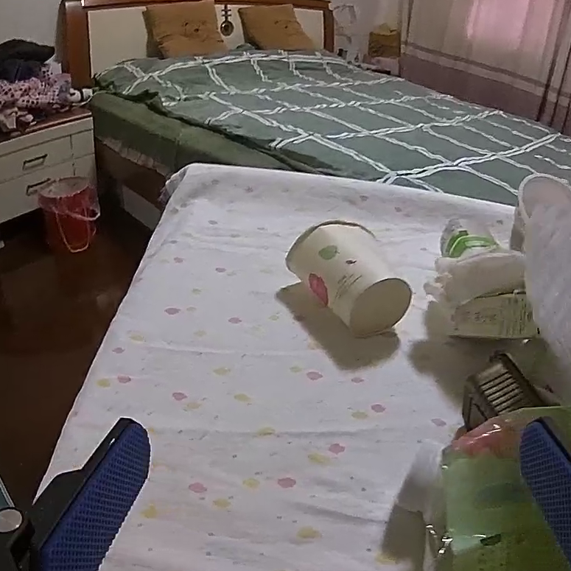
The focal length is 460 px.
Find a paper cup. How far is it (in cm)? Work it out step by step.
Location: (337, 258)
Edges: (308, 229), (398, 321)
Span in pixels = √((398 - 308)² + (321 - 229)²) = 129 px
True span ≈ 10.4 cm
Depth = focal length · true span / span in pixels = 460 · 10.4 / 129 = 37.1 cm
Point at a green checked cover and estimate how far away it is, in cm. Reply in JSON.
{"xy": [317, 112], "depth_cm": 164.7}
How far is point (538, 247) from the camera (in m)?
0.200
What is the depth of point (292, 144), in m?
1.263
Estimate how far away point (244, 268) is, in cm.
40.6
